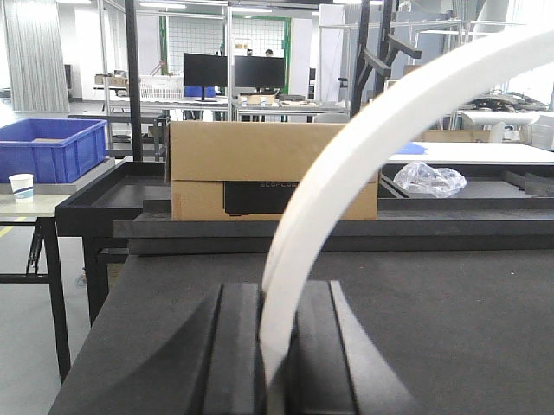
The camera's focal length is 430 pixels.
(1) the depth at the crumpled plastic bag at pixel 430,179? Answer in a sentence.
Solution: In this image, the depth of the crumpled plastic bag at pixel 430,179 is roughly 1.72 metres.
(2) Does the gap between the lens and point 51,213 exceed 0.78 metres? Reply YES or NO.
Solution: YES
(3) Of point 487,149 and point 62,172, which is a longer way from the camera? Answer in a sentence.
Solution: Ranking point 487,149 and point 62,172 by depth, the farther comes out as point 487,149.
(4) Estimate, in the real 3D scene, the distance from point 250,252 to the crumpled plastic bag at pixel 430,179. Answer in a sentence.
Solution: The straight-line distance between point 250,252 and the crumpled plastic bag at pixel 430,179 is 1.05 metres.
(5) Need the closer of point 35,297 and point 250,252 to the camera. Answer in a sentence.
Solution: For point 35,297 versus point 250,252, closer to the camera is point 250,252.
(6) As seen in the photo, which lies farther from the camera: point 56,224 or point 235,183? Answer in a sentence.
Solution: Between point 56,224 and point 235,183, the object deeper in the scene is point 56,224.
(7) Estimate the true distance between point 487,149 and point 62,172. Answer in a sentence.
Solution: Point 487,149 and point 62,172 sit about 2.22 metres from each other.
(8) Measure point 56,224 to point 51,213, straight line. Answer in a sentence.
Solution: Measured point to point, point 56,224 and point 51,213 are 0.06 metres apart.
